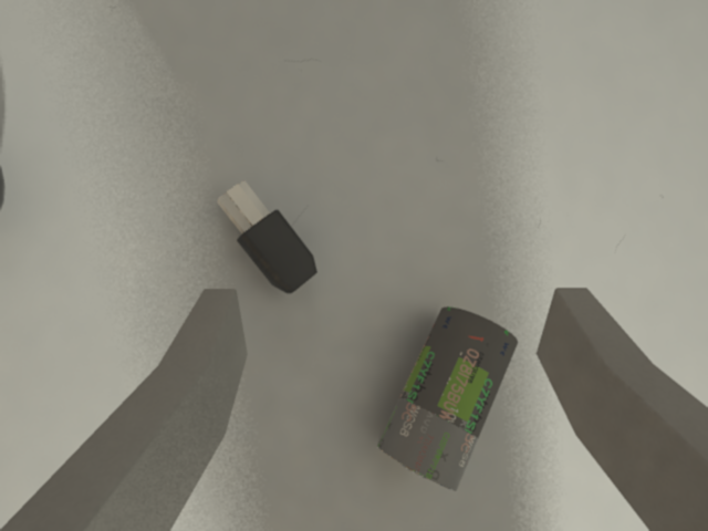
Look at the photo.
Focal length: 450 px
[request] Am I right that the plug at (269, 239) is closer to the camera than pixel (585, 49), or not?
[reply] Yes
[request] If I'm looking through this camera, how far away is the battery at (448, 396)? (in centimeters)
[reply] Approximately 16.4 centimeters.
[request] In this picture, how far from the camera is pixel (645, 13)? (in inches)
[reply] I'd estimate 10.3 inches.
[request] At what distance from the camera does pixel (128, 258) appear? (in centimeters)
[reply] Around 15.8 centimeters.
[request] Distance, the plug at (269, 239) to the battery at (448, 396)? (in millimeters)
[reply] My estimate is 85 millimeters.
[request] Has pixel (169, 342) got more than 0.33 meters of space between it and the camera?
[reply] No
